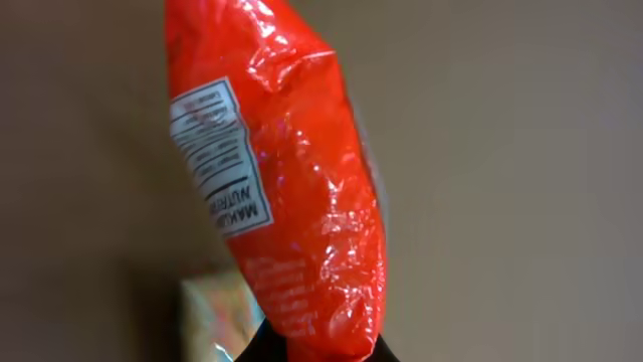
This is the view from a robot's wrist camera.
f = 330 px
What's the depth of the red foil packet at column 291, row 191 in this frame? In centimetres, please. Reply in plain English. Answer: It's about 6 cm away.
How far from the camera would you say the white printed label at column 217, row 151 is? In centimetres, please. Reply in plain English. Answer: Somewhere near 6 cm.
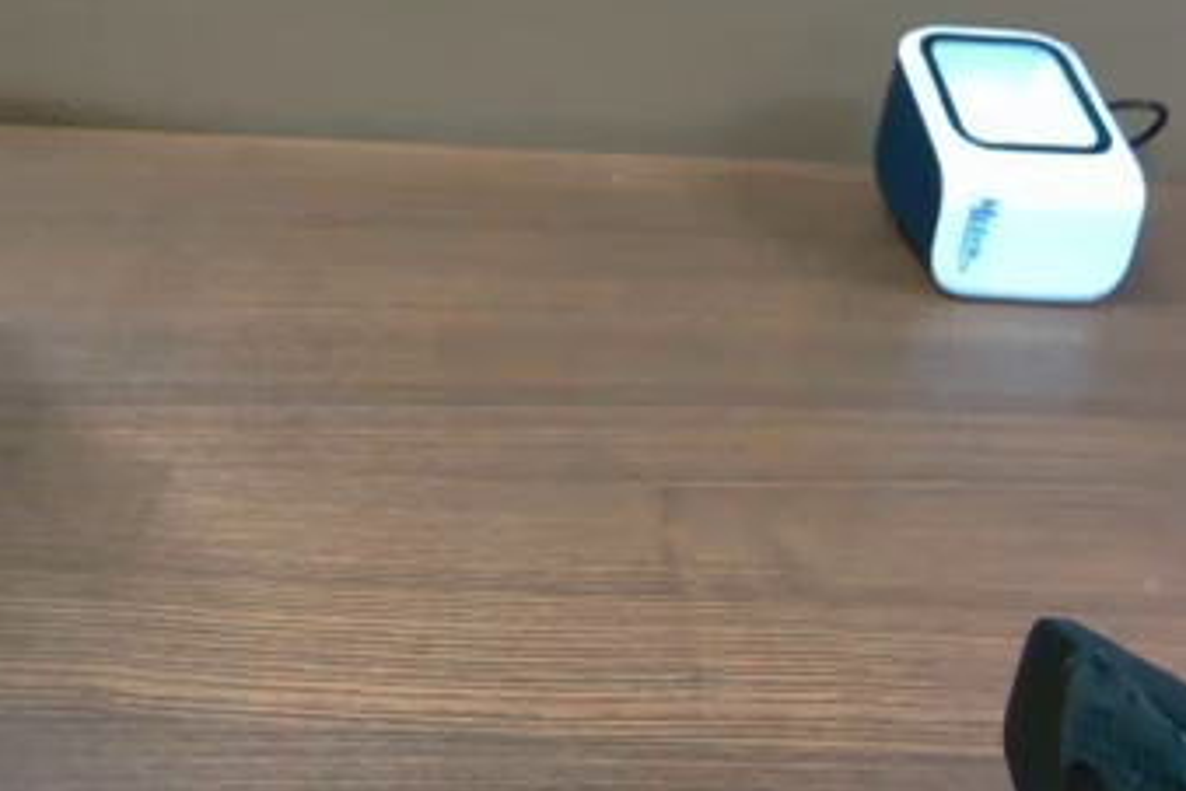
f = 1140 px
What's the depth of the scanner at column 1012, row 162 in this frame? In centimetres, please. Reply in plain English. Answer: It's about 48 cm away.
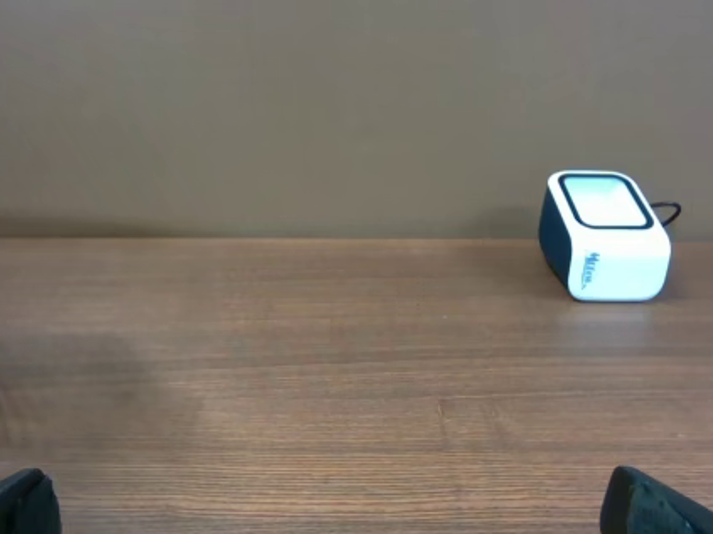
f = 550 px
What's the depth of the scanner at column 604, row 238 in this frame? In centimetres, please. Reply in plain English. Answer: It's about 48 cm away.
